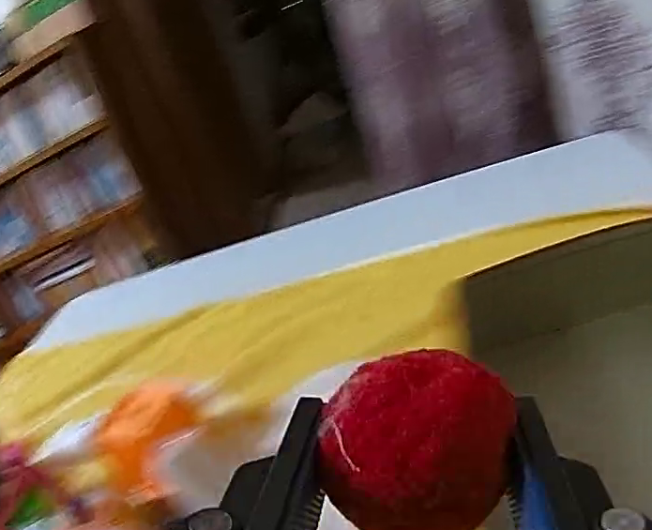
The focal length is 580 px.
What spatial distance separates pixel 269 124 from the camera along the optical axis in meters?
3.314

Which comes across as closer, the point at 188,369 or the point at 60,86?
the point at 188,369

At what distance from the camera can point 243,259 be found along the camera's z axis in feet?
2.158

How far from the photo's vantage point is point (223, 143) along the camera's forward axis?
81.19 inches

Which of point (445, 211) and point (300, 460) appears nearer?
point (300, 460)

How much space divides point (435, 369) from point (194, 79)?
6.484 ft

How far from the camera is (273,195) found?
2.792 m

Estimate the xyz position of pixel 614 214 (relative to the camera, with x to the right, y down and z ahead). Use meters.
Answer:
(0.228, -0.041, 0.417)

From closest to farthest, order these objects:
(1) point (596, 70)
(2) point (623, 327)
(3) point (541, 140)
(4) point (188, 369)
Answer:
(2) point (623, 327), (4) point (188, 369), (1) point (596, 70), (3) point (541, 140)

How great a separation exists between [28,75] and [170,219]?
25.15 inches

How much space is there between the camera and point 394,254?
51.0 centimetres

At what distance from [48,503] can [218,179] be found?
157.1 centimetres

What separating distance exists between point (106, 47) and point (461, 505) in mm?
1742

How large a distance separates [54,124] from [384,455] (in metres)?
1.743

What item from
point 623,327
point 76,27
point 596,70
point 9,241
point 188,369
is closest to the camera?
point 623,327

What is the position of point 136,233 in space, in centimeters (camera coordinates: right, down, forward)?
(-59.3, -9.8, 172.4)

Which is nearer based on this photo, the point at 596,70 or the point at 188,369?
the point at 188,369

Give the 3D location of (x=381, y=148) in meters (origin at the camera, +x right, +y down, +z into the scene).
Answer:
(0.084, -0.182, 0.884)

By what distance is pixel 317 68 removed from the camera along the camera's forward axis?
3.892 m

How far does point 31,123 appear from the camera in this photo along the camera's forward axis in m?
1.561

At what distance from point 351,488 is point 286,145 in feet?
10.811

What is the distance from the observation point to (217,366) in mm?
464

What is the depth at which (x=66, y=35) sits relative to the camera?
1.394 m
